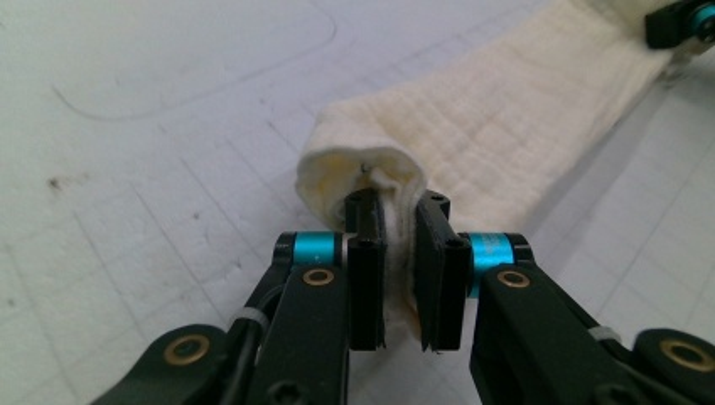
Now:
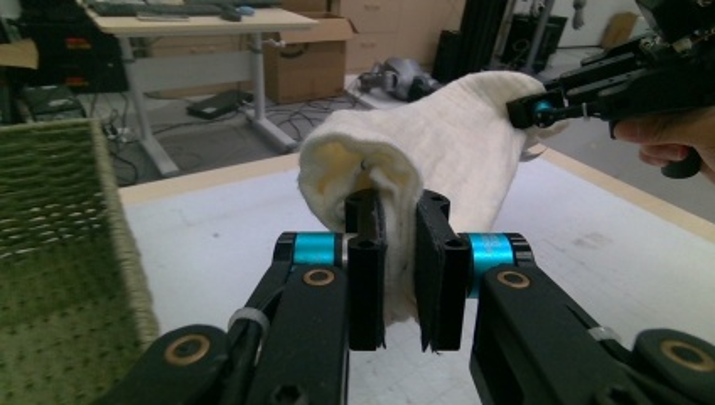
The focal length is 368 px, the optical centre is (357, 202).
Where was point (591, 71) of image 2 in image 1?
out of view
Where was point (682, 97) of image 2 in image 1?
out of view
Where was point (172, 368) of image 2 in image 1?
on the gripper
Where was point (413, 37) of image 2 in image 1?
out of view
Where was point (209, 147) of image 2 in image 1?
out of view
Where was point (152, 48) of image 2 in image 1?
out of view
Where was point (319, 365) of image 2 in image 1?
on the gripper
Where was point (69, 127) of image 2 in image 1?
out of view
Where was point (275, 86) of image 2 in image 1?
out of view
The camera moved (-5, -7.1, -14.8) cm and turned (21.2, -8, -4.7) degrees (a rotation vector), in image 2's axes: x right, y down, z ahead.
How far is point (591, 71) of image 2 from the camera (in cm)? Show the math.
In image 1: out of view, so can't triangulate
Depth ≈ 28.1 cm
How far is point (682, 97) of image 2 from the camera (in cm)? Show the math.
In image 1: out of view, so can't triangulate
Depth ≈ 23.5 cm
